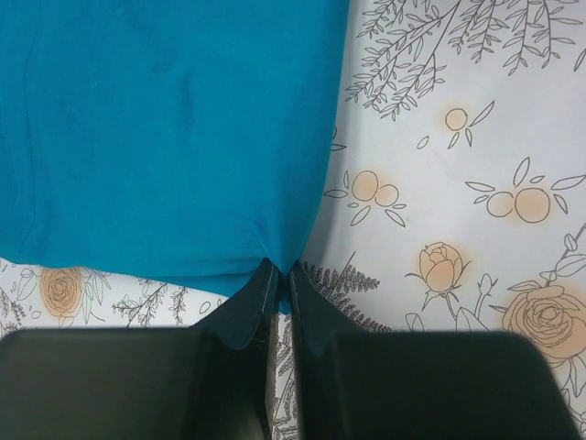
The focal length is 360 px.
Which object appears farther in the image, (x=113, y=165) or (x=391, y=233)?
(x=113, y=165)

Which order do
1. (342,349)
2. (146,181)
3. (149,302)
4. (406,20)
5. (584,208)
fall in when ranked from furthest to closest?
(149,302), (146,181), (406,20), (584,208), (342,349)

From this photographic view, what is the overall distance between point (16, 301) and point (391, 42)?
276 mm

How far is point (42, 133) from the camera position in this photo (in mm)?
200

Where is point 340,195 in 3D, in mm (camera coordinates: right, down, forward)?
(23, -12, 155)

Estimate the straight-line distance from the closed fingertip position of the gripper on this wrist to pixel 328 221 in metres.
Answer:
0.029

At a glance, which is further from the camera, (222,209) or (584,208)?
(222,209)

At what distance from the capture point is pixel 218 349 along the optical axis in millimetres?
40

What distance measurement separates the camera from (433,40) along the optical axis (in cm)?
14.2

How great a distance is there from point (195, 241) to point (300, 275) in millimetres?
64

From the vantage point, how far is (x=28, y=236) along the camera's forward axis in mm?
207

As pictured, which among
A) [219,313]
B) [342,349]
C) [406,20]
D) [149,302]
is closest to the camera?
[342,349]

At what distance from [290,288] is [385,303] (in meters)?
0.044

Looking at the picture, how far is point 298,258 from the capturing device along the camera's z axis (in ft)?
0.482

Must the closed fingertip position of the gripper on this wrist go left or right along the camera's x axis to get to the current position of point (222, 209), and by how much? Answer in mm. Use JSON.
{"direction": "left", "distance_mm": 27}

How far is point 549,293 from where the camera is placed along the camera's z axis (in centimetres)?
12.6

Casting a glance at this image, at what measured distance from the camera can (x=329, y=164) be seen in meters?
0.153

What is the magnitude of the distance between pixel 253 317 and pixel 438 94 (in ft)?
0.374

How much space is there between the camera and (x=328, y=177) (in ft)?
0.518

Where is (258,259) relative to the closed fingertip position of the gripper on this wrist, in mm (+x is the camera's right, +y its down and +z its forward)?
(-10, -3, 3)

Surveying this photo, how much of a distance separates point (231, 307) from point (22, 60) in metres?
0.213

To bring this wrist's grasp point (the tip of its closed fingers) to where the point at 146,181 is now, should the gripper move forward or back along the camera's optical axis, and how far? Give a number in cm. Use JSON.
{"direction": "forward", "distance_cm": 2.6}

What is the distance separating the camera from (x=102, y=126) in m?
0.185

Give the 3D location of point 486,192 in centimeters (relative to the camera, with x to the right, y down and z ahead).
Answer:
(7.5, -1.2, 13.4)

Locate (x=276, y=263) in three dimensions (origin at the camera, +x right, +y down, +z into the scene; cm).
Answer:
(-0.4, 1.6, 14.2)

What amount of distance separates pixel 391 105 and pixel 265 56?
0.057m
